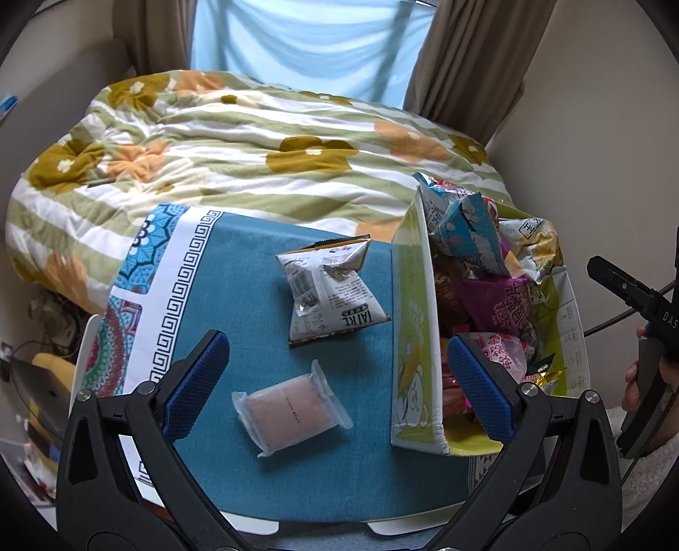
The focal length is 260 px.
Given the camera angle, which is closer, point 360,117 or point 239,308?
point 239,308

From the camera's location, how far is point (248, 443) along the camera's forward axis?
9.29 inches

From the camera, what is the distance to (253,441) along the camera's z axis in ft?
0.781

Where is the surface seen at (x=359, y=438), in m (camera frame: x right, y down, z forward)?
(0.026, 0.214, 0.262)

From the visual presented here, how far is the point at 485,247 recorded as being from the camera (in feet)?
0.784

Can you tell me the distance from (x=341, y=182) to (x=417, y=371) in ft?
2.020

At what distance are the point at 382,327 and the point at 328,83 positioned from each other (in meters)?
1.335

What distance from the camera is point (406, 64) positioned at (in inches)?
41.91

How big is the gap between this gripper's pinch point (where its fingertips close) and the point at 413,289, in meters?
0.179

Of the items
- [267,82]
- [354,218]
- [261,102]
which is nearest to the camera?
[354,218]

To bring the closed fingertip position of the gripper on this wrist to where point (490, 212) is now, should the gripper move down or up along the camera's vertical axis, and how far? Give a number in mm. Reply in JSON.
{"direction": "up", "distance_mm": 84}

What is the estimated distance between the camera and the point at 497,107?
1.084 m

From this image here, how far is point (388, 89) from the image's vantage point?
3.917 ft

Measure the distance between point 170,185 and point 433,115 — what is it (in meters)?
1.333

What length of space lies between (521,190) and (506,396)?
4.319ft

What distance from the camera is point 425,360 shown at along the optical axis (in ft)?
0.726

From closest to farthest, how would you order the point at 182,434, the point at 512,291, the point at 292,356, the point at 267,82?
1. the point at 182,434
2. the point at 512,291
3. the point at 292,356
4. the point at 267,82

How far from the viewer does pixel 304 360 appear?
30.6 cm

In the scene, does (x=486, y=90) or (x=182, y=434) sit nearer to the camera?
(x=182, y=434)

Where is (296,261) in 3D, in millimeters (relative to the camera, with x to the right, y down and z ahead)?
(-50, 0, 314)

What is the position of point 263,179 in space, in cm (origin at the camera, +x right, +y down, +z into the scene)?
(-21.7, -24.2, 71.7)

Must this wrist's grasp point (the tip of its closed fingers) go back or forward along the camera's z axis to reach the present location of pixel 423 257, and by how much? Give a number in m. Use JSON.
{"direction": "forward", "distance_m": 0.136}

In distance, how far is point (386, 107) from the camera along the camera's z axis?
3.861 feet

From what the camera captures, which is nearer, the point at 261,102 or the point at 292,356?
the point at 292,356

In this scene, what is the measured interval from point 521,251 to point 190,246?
1.551 ft

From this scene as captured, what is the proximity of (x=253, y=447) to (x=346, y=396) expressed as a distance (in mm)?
131

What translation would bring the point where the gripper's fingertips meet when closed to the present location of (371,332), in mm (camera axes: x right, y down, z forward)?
(46, 61, 212)
